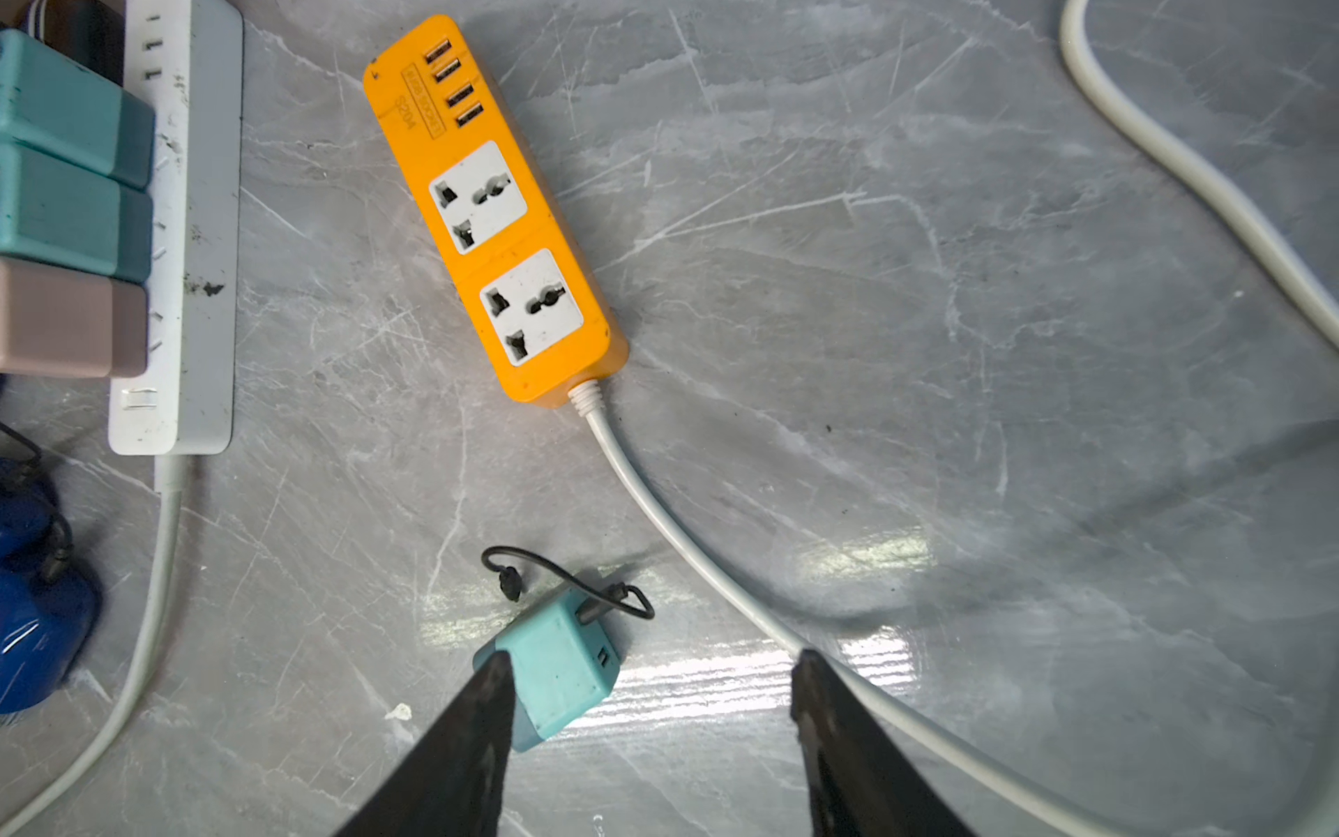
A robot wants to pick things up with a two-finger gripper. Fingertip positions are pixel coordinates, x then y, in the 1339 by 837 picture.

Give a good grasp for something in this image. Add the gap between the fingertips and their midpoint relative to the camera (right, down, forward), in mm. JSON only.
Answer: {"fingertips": [[543, 569], [619, 708]], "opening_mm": 63, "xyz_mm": [-32, 92, 202]}

